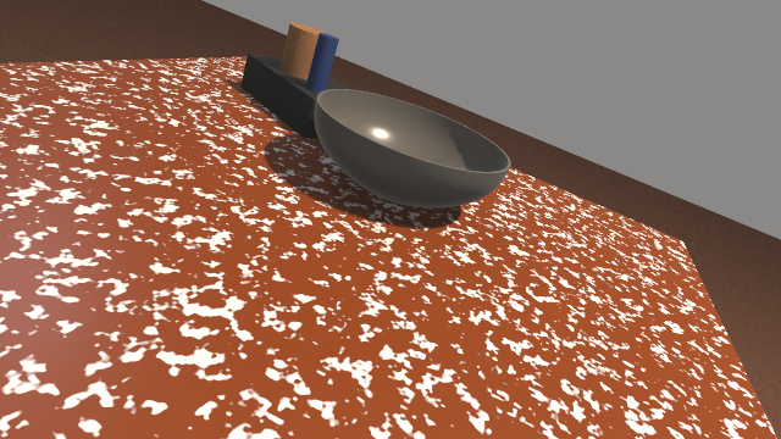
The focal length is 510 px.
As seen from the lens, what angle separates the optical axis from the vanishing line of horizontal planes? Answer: 24°
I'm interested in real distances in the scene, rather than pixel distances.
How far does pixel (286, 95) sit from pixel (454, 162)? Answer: 0.149 meters
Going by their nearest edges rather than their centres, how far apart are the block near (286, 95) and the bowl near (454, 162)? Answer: 0.016 meters
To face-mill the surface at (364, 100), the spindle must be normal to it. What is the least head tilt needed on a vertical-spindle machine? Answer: 84°
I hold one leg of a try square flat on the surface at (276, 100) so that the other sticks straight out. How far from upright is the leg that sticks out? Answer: 90°
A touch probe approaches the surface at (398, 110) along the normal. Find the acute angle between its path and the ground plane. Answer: 8°
